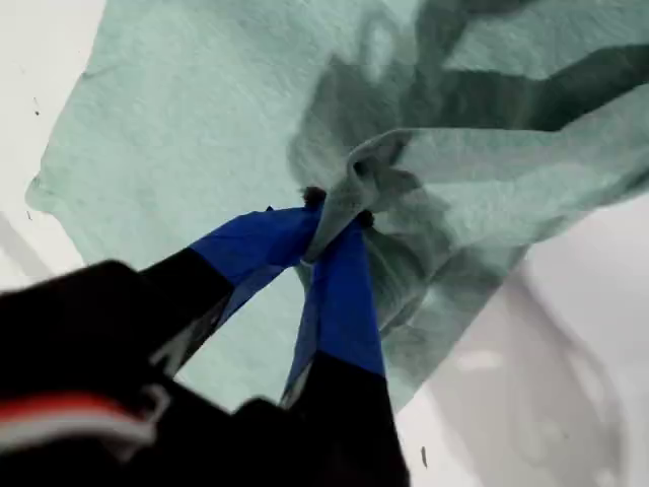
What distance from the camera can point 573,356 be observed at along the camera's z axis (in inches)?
7.44

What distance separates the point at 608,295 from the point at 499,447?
0.294ft

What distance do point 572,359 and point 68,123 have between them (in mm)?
284

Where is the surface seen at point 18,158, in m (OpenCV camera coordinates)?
(-0.200, -0.056, 0.332)

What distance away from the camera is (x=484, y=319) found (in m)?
0.20

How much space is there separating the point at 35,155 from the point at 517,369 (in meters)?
0.31

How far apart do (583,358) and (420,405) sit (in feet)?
0.26

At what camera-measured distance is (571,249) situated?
0.577 feet

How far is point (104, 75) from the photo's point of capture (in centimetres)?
26.3

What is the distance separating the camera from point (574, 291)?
0.18 metres

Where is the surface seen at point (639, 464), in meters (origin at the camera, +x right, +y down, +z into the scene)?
(0.121, 0.084, 0.191)

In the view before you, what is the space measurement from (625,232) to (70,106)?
0.919 ft

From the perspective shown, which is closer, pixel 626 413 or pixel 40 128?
pixel 626 413

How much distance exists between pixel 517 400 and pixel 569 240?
0.07 meters

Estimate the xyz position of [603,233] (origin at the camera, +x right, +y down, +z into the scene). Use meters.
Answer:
(0.095, -0.003, 0.169)

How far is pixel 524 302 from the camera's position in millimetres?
191

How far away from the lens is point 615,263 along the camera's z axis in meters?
0.17

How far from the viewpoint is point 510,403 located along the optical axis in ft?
0.69

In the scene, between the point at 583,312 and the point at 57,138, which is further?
the point at 57,138

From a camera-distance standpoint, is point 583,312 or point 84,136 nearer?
point 583,312

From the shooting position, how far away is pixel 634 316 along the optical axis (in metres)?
0.17
